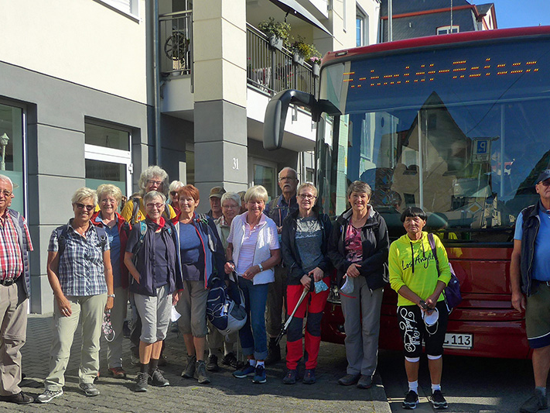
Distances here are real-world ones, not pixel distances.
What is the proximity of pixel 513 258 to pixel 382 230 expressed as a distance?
3.64 ft

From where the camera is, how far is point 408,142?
5221 mm

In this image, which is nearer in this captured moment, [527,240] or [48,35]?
[527,240]

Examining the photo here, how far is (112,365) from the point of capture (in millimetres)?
5422

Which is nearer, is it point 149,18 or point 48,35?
point 48,35

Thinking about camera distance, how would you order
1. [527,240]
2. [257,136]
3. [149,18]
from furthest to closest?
[257,136]
[149,18]
[527,240]

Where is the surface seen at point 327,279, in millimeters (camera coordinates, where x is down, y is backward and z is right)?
(685, -5255, 496)

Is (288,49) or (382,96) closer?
(382,96)

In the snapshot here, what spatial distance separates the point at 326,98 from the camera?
18.9 ft

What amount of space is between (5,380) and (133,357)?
1317mm

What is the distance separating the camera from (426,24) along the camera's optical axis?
3536 centimetres

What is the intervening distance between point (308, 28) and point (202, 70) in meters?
7.62

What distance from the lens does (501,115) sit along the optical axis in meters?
4.91

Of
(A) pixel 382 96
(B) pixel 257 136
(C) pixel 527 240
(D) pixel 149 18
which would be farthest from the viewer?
(B) pixel 257 136

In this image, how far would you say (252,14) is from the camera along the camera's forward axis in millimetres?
14807

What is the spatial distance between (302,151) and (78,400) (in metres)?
13.4

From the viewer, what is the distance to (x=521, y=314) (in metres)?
4.71

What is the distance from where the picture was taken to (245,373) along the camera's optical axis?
543 cm

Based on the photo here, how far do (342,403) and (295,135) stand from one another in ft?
32.4

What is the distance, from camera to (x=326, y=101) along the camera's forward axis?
576 cm

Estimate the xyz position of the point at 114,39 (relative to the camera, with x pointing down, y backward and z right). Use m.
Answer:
(-2.78, -9.38, -2.69)

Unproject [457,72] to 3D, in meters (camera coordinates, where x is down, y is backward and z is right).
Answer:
(-1.24, -5.13, 1.69)

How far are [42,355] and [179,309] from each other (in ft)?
6.43
